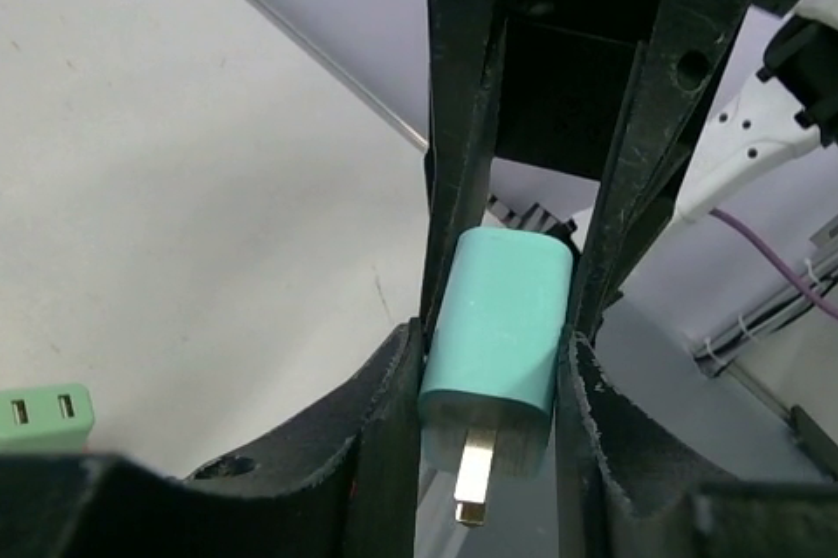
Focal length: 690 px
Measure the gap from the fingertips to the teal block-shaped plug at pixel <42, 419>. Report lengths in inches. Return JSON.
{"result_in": 10.5}

